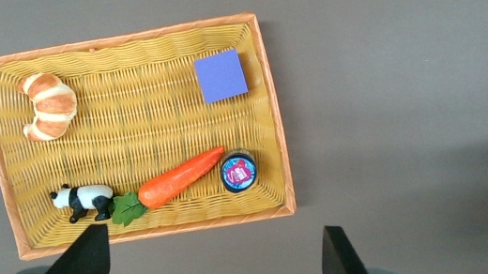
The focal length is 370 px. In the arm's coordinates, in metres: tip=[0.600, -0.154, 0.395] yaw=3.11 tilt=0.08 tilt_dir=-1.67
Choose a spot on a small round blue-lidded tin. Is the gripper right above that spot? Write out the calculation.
Small round blue-lidded tin: at (238, 167)
Spot straight below the gripper: (230, 155)
Error right in the picture: about 0.011 m
Error up in the picture: about -0.014 m
Picture right, in the arm's axes = (cos(yaw), sin(yaw)) = (cos(3.11), sin(3.11)) = (-1.000, 0.032)
Picture up, in the arm's axes = (-sin(yaw), cos(yaw)) = (-0.032, -1.000)
Move = error right * picture right + error up * picture up = 0.011 * (-1.000, 0.032) + (-0.014) * (-0.032, -1.000) = (-0.011, 0.014) m
Target = tip + move = (0.600, -0.154) + (-0.011, 0.014) = (0.589, -0.140) m
Distance to move = sqrt((-0.011)^2 + 0.014^2) = 0.018 m
Lined up (within 0.02 m)? 0.018 < 0.02, so yes
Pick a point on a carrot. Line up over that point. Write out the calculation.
Carrot: at (157, 192)
Spot straight below the gripper: (230, 155)
Error right in the picture: about -0.106 m
Error up in the picture: about -0.056 m
Picture right, in the arm's axes = (cos(yaw), sin(yaw)) = (cos(3.11), sin(3.11)) = (-1.000, 0.032)
Picture up, in the arm's axes = (-sin(yaw), cos(yaw)) = (-0.032, -1.000)
Move = error right * picture right + error up * picture up = -0.106 * (-1.000, 0.032) + (-0.056) * (-0.032, -1.000) = (0.108, 0.053) m
Target = tip + move = (0.600, -0.154) + (0.108, 0.053) = (0.708, -0.101) m
Distance to move = sqrt(0.108^2 + 0.053^2) = 0.120 m
Lined up before moving (within 0.02 m)? 0.120 >= 0.02, so no
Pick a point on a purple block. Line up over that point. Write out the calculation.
Purple block: at (220, 72)
Spot straight below the gripper: (230, 155)
Error right in the picture: about -0.012 m
Error up in the picture: about 0.111 m
Picture right, in the arm's axes = (cos(yaw), sin(yaw)) = (cos(3.11), sin(3.11)) = (-1.000, 0.032)
Picture up, in the arm's axes = (-sin(yaw), cos(yaw)) = (-0.032, -1.000)
Move = error right * picture right + error up * picture up = -0.012 * (-1.000, 0.032) + 0.111 * (-0.032, -1.000) = (0.008, -0.111) m
Target = tip + move = (0.600, -0.154) + (0.008, -0.111) = (0.608, -0.265) m
Distance to move = sqrt(0.008^2 + (-0.111)^2) = 0.111 m
Lined up before moving (within 0.02 m)? 0.111 >= 0.02, so no
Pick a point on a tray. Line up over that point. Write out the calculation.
Tray: at (143, 120)
Spot straight below the gripper: (230, 155)
Error right in the picture: about -0.134 m
Error up in the picture: about 0.047 m
Picture right, in the arm's axes = (cos(yaw), sin(yaw)) = (cos(3.11), sin(3.11)) = (-1.000, 0.032)
Picture up, in the arm's axes = (-sin(yaw), cos(yaw)) = (-0.032, -1.000)
Move = error right * picture right + error up * picture up = -0.134 * (-1.000, 0.032) + 0.047 * (-0.032, -1.000) = (0.132, -0.051) m
Target = tip + move = (0.600, -0.154) + (0.132, -0.051) = (0.732, -0.205) m
Distance to move = sqrt(0.132^2 + (-0.051)^2) = 0.142 m
Lined up before moving (within 0.02 m)? 0.142 >= 0.02, so no
